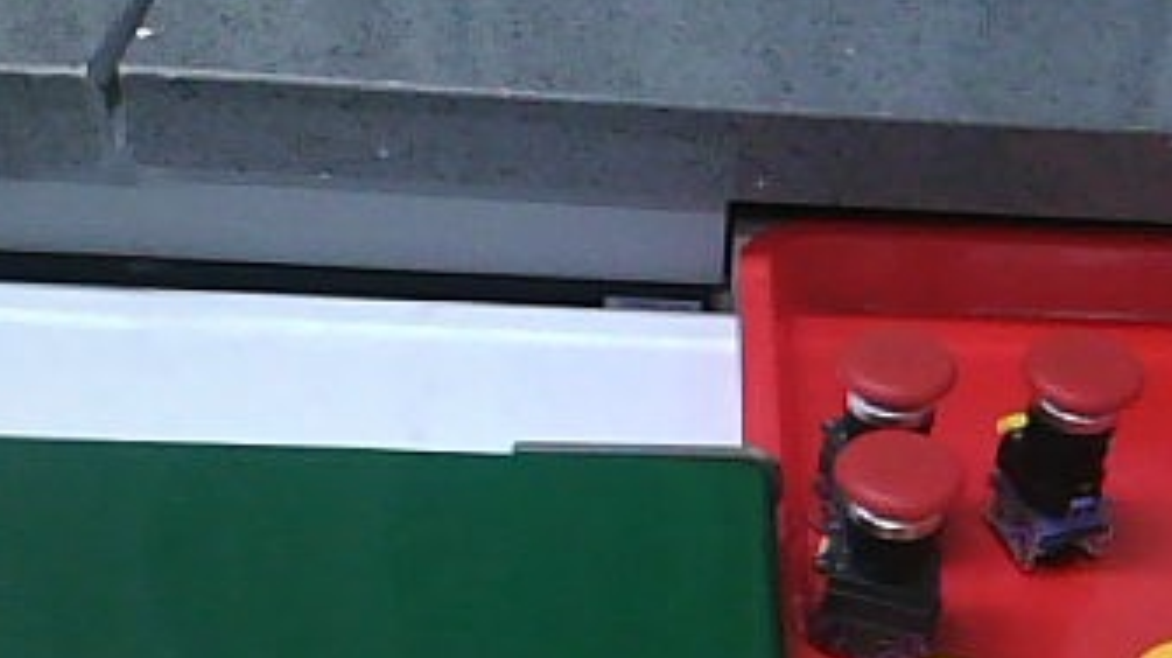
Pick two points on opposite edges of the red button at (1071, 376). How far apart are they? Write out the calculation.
Real size ≈ 3.5 cm
Endpoints: (1030, 376), (1142, 376)
Size in the image = 1142 - 1030 = 112 px
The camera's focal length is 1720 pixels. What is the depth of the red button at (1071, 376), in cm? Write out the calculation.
Distance from the camera = focal length · real size / size in the image = 1720 · 3.5 / 112 = 53.8 cm
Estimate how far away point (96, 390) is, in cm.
62.2
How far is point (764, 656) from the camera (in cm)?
45.0
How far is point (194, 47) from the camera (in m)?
0.618
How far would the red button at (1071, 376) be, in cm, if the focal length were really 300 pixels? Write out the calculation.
Distance from the camera = focal length · real size / size in the image = 300 · 3.5 / 112 = 9.4 cm
